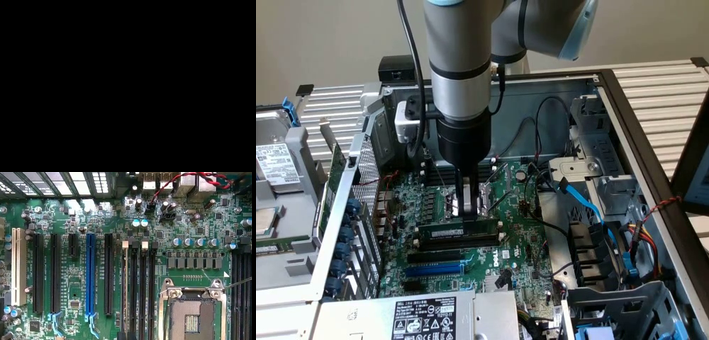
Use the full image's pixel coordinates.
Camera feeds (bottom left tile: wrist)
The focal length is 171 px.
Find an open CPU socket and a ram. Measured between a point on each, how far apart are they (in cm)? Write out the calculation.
Open CPU socket: at (191, 323), depth: about 19.4 cm
Ram: at (125, 289), depth: about 19.3 cm
Gap in the image plane: about 8.6 cm
Depth gap = 19.4 - 19.3 = 0.1 cm
Distance = sqrt(gap in the image plane^2 + depth gap^2) = sqrt(8.6^2 + 0.1^2) = 8.6 cm
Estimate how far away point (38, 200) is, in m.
0.200
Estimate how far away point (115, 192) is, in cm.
18.8
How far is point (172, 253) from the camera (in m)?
0.195
